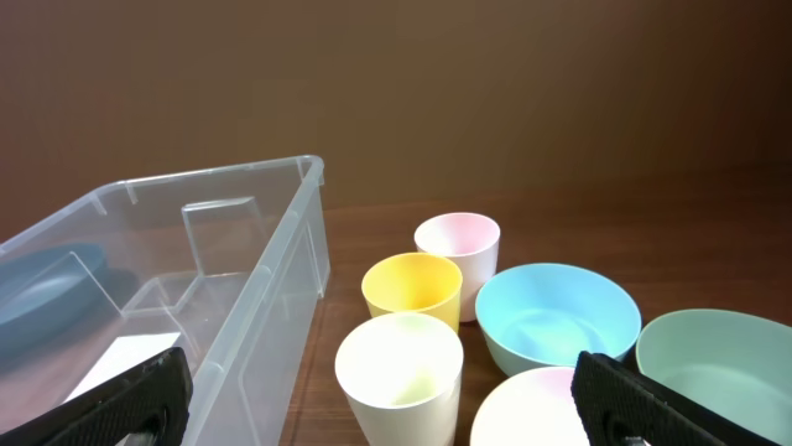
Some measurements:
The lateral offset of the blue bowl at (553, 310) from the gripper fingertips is 14.5 centimeters to the right.
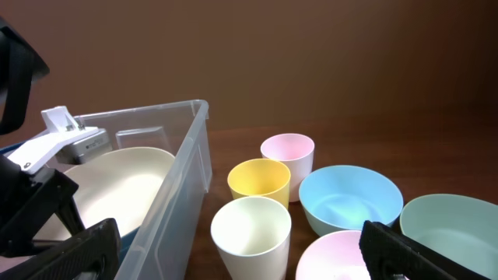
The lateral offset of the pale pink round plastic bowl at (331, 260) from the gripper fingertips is 8.6 centimeters to the right.
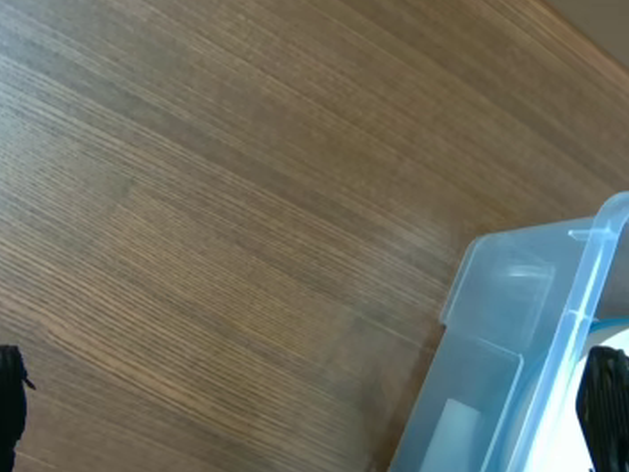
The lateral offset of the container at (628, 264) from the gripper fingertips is 18.9 centimeters to the right.
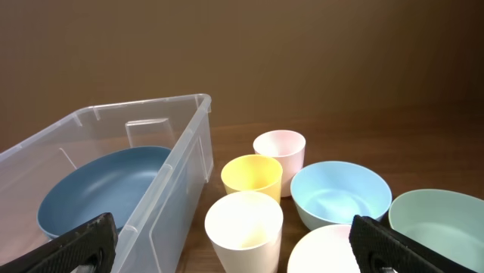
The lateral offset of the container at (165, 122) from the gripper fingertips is 14.3 centimeters to the left.
